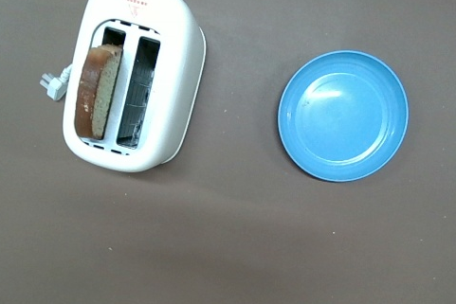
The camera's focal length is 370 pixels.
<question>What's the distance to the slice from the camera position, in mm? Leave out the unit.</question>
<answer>376</answer>
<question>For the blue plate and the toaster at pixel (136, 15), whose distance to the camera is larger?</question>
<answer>blue plate</answer>
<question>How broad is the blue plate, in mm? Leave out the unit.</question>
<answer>197</answer>
